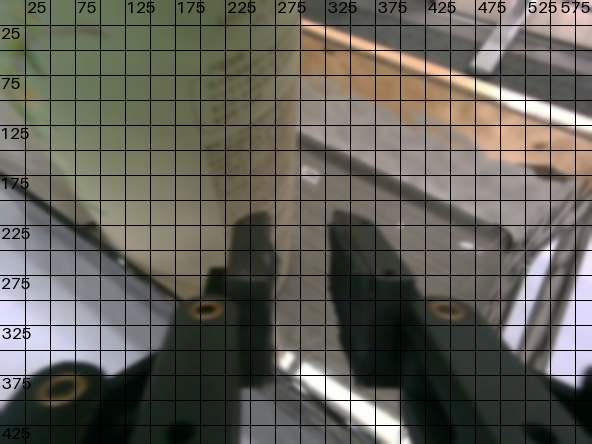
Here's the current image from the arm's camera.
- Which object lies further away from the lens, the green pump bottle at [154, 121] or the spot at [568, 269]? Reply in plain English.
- It's the spot at [568, 269].
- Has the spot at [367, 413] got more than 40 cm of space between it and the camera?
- no
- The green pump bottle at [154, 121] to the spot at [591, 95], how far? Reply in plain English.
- ~150.4 cm
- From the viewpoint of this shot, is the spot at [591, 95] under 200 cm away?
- yes
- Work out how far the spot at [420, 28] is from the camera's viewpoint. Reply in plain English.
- 140.8 cm.
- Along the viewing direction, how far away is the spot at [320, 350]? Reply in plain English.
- 20.0 cm or so.
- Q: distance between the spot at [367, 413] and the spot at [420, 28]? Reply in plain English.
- Roughly 148.8 cm in a straight line.
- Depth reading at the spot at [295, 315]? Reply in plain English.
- The camera is 20.8 cm from the spot at [295, 315].
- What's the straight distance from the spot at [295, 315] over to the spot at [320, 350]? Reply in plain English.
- I get 2.2 cm.
